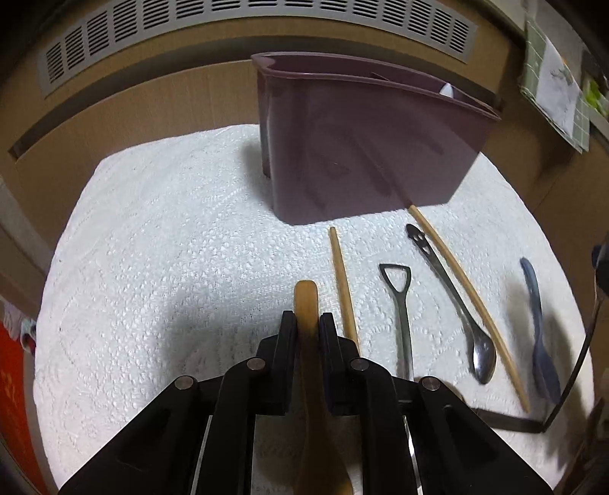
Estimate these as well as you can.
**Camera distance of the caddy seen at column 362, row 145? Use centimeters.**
11.9

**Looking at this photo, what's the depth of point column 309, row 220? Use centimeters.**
16.4

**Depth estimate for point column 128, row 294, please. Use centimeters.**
12.2

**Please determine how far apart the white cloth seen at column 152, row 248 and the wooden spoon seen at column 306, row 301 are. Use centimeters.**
11.6

